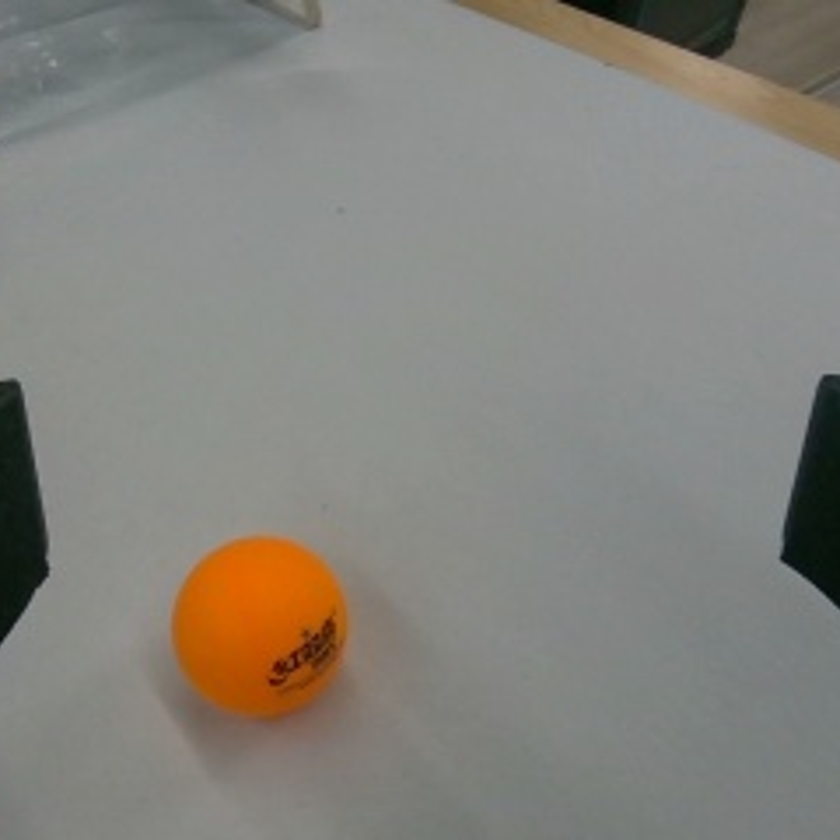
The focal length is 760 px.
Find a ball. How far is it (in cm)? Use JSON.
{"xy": [260, 624], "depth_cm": 16.1}
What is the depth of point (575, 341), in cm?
26.3
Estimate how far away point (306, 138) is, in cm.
36.2
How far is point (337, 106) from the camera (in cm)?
38.4
